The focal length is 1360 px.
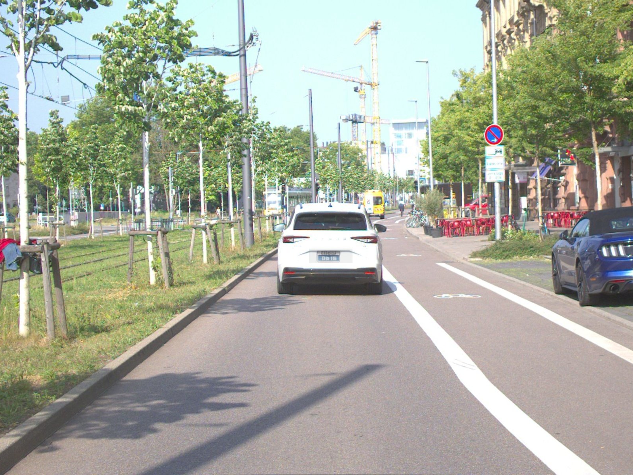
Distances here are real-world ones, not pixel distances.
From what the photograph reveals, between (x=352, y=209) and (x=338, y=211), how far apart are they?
0.84 feet

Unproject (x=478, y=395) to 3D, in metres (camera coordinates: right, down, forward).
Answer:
(1.29, 1.24, 10.72)

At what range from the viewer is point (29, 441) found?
26.8ft

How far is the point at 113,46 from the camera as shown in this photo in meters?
23.6

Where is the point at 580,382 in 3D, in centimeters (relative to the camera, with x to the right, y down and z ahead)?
(226, 123, 1160)

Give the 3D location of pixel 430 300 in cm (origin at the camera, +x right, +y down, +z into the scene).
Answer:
(169, 93, 2013)

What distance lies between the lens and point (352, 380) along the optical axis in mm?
11690

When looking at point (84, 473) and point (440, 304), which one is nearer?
point (84, 473)

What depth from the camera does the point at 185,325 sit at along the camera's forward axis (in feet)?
53.1

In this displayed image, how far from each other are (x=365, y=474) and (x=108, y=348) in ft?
19.4

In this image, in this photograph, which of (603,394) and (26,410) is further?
(603,394)

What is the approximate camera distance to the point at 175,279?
23954 mm

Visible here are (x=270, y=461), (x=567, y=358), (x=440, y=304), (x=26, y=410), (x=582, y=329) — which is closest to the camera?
(x=270, y=461)

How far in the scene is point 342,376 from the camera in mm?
11900

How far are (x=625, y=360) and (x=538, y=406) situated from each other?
122 inches

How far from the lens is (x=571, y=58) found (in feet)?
109

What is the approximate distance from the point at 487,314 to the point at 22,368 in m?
7.68

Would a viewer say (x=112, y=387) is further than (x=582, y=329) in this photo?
No

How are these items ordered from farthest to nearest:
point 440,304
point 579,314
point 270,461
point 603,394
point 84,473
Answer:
point 440,304, point 579,314, point 603,394, point 270,461, point 84,473

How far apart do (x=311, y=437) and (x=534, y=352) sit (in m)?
5.33

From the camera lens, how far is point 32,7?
1425 cm

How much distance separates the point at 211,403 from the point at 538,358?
4223mm

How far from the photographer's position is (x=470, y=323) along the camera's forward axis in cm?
1691
